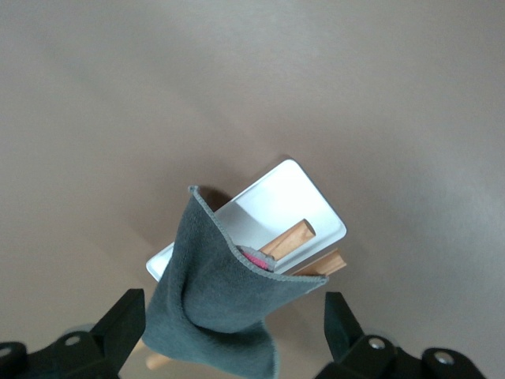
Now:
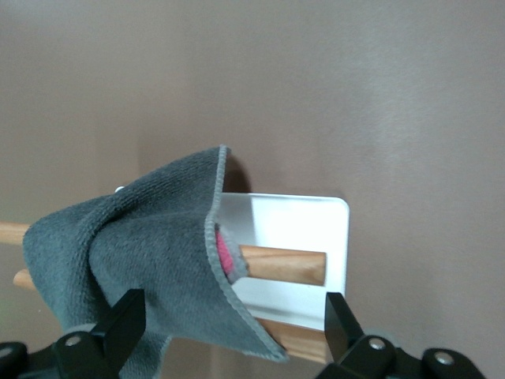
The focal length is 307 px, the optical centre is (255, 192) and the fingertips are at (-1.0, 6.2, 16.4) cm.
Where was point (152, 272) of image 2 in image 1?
[230, 299]
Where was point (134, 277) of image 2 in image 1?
[223, 309]
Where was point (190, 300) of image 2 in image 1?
[260, 295]
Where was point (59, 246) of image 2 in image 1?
[170, 329]
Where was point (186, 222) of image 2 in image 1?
[223, 261]
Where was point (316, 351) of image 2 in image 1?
[338, 263]
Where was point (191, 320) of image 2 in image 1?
[268, 303]
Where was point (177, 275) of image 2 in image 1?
[244, 290]
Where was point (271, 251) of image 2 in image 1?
[277, 240]
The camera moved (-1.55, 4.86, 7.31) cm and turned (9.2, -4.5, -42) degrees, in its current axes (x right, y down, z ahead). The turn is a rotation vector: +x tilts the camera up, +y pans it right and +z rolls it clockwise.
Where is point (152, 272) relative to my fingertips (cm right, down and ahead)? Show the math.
Same point in image 1: (230, 299)
Lens distortion: small
Without the rotation = (230, 299) rotated by (-9.2, 4.5, 42) degrees = (165, 313)
Parallax in y = 313 - 272 = 41 px
Pixels from centre = 313 - 192 = 121 px
Depth = (focal length * move down - pixels from centre * move ahead) / parallax = (307 * 4.86 - 121 * 7.31) / 41 = (1492.02 - 884.51) / 41 = 607.51 / 41 = 14.8 cm
Right of the camera = (x - centre x) * depth / focal length = (152 - 255) * 14.8 / 307 = -5.0 cm
Down from the camera = (y - centre y) * depth / focal length = (272 - 192) * 14.8 / 307 = 3.9 cm
From the fingertips = (right, down, depth) - fingertips = (-5.0, 3.9, 14.8) - (-1.0, 6.2, 16.4) = (-4.0, -2.3, -1.6) cm
If I closed now, would that point be between the fingertips? no
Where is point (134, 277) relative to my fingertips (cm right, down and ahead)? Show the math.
Same point in image 1: (223, 309)
Lens distortion: small
Without the rotation = (223, 309) rotated by (-9.2, 4.5, 42) degrees = (153, 315)
Parallax in y = 315 - 277 = 38 px
Pixels from centre = 315 - 192 = 123 px
Depth = (focal length * move down - pixels from centre * move ahead) / parallax = (307 * 4.86 - 123 * 7.31) / 38 = (1492.02 - 899.13) / 38 = 592.89 / 38 = 15.6 cm
Right of the camera = (x - centre x) * depth / focal length = (134 - 255) * 15.6 / 307 = -6.1 cm
Down from the camera = (y - centre y) * depth / focal length = (277 - 192) * 15.6 / 307 = 4.3 cm
From the fingertips = (right, down, depth) - fingertips = (-6.1, 4.3, 15.6) - (-1.0, 6.2, 16.4) = (-5.1, -1.9, -0.8) cm
If I closed now, would that point be between the fingertips? no
